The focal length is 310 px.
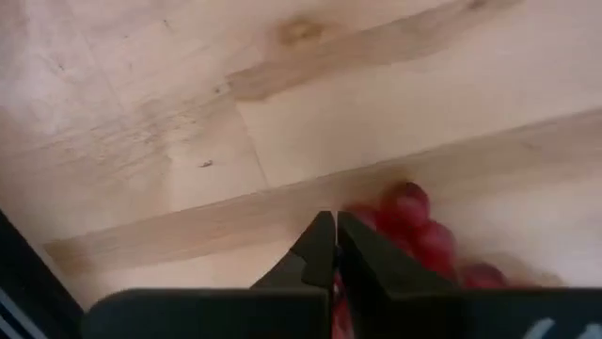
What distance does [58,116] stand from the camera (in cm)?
11.5

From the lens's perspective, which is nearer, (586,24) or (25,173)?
(586,24)

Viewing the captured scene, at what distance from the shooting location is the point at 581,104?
4.06 inches

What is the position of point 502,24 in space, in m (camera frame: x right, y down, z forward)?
(0.062, -0.046, 0.094)

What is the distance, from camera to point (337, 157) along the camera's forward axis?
117 mm

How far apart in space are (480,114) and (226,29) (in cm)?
9.2

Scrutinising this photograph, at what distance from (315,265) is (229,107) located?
69mm

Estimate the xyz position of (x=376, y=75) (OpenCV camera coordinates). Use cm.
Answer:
(2.5, -3.3, 10.3)

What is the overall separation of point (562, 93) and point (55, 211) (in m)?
0.21

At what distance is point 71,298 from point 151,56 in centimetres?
13.7

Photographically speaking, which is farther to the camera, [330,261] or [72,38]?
[72,38]

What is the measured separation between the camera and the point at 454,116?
0.11 metres

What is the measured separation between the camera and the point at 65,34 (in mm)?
102

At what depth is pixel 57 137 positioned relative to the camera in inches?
4.68

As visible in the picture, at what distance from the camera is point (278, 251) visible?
0.14 m

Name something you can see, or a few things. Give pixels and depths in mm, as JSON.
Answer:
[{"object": "red grapes", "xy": [413, 234], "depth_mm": 112}]

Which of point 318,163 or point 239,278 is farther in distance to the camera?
point 239,278

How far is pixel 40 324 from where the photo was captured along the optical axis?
0.15 metres
